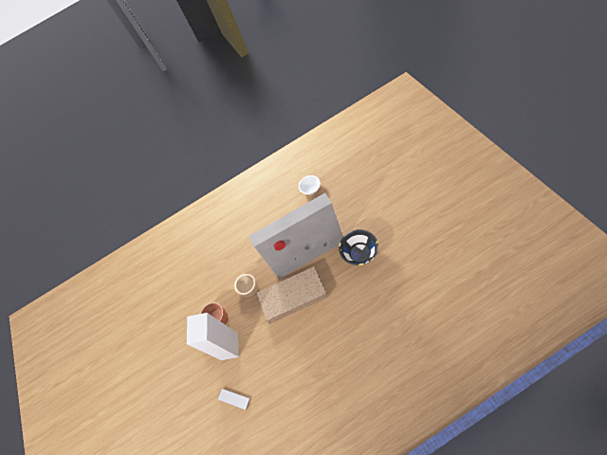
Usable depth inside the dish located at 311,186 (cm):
2 centimeters
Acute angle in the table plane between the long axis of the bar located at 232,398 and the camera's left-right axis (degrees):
18 deg
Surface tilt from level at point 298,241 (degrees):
90 deg
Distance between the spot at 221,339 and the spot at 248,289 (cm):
19 centimeters
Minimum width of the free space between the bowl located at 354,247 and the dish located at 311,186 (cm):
18 centimeters
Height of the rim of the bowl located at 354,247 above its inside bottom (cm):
4 centimeters
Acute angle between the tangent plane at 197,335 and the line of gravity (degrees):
90 deg
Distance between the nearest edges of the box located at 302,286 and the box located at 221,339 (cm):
9 centimeters
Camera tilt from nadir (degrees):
32 deg
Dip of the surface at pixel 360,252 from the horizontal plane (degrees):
0 deg
